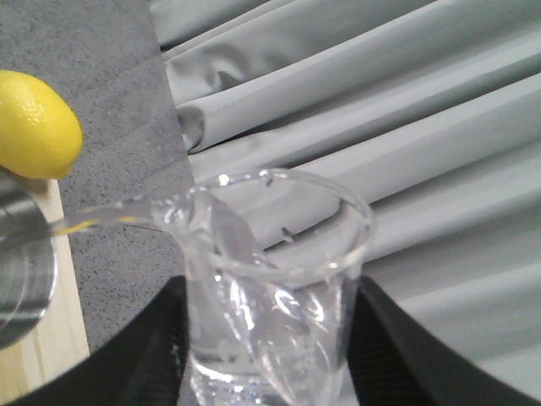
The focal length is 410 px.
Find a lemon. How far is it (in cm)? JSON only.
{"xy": [40, 127], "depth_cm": 28.9}
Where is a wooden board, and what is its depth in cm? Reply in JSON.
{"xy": [55, 346], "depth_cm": 30.8}
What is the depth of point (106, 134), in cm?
50.2
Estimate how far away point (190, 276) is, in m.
0.104
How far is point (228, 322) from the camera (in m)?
0.103
